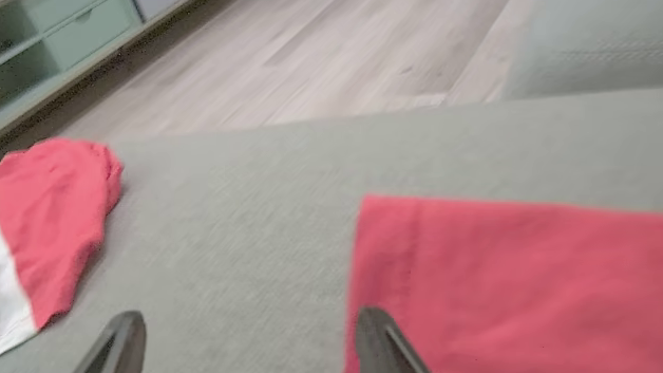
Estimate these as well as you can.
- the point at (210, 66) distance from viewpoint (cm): 204.9
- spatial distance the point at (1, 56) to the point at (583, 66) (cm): 199.5
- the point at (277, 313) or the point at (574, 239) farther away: point at (277, 313)
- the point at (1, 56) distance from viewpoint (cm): 183.6
